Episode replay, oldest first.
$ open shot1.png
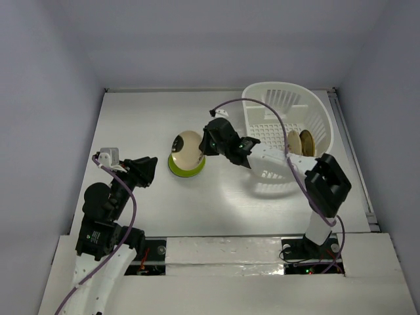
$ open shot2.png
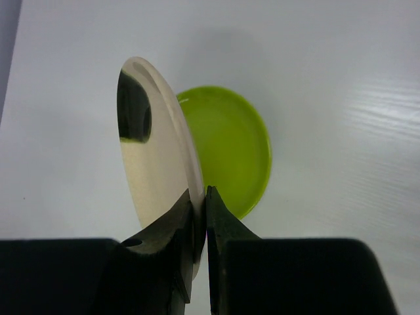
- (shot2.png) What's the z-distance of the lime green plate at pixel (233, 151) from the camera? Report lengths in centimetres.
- 26.8 cm.
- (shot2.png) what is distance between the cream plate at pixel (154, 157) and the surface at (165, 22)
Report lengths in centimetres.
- 21.8 cm.
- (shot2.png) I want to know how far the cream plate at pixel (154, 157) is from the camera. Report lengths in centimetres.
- 18.2 cm.
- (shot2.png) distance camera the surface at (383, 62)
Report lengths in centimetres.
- 22.6 cm.
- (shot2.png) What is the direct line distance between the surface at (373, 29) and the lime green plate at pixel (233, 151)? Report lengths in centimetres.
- 16.8 cm.
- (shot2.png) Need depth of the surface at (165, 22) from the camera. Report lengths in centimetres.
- 31.9 cm.
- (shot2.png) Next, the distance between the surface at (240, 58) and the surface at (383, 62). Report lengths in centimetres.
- 13.3 cm.
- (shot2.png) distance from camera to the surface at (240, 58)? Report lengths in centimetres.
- 27.9 cm.
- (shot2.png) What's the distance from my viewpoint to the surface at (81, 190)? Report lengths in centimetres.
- 37.2 cm.
